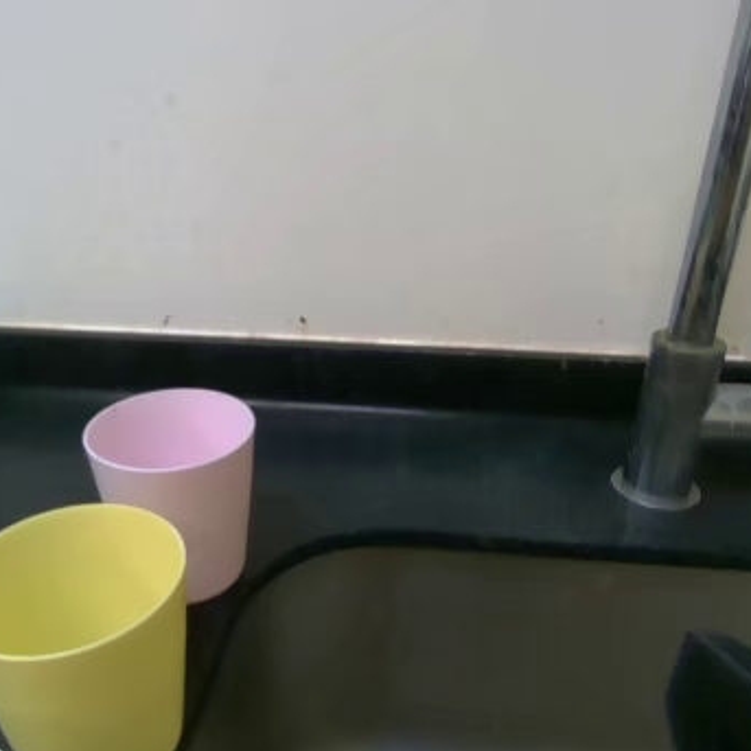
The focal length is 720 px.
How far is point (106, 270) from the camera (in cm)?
51.2
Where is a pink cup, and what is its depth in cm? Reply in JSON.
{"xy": [167, 438], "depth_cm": 35.5}
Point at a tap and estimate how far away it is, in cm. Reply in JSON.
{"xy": [692, 408], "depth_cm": 37.9}
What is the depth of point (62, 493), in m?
0.422
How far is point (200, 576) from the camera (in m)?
0.331
